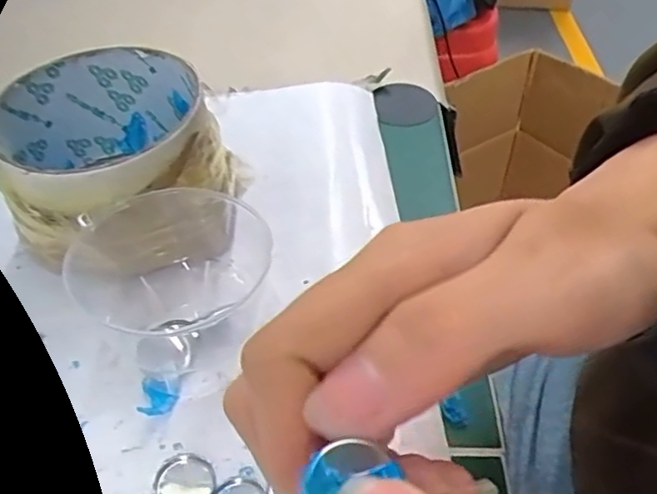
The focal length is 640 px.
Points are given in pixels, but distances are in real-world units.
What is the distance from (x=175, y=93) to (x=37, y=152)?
6.4cm

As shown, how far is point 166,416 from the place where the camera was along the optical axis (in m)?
0.22

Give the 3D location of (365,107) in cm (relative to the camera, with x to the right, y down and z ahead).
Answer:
(1.9, -7.4, 34.3)

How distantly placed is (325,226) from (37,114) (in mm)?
130

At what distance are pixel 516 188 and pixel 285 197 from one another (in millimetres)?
917

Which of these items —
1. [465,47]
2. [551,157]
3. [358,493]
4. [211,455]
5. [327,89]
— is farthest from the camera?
[551,157]

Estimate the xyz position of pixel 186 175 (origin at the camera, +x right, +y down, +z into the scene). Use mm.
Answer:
(-52, -26, 235)

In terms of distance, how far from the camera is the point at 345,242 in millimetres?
274

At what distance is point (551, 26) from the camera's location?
6.587ft

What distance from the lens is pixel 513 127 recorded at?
1.07 meters

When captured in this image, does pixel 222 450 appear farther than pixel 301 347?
Yes

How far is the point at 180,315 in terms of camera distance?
0.821ft

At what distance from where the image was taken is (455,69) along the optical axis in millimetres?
1019

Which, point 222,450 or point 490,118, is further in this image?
point 490,118

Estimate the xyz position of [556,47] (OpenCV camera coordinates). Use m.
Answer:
(0.718, -0.626, 2.051)

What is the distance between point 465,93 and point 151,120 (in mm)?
724

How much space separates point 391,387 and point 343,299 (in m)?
0.02

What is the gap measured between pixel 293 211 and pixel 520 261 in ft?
0.56

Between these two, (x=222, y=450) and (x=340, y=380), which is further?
(x=222, y=450)

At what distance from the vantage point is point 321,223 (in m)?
0.28

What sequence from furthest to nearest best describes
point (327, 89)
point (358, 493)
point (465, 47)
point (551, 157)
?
point (551, 157)
point (465, 47)
point (327, 89)
point (358, 493)

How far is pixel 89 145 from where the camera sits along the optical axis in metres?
0.30

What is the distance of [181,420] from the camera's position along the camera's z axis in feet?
0.71
